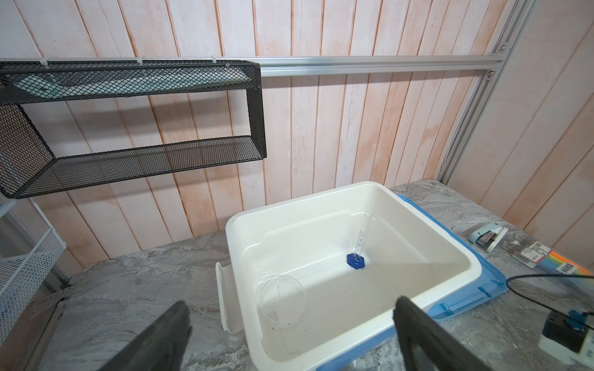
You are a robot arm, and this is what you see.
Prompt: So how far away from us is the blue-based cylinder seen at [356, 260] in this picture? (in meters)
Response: 0.49 meters

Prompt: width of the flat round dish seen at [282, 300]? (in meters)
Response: 0.09 meters

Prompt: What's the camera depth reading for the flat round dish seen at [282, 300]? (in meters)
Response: 0.42 meters

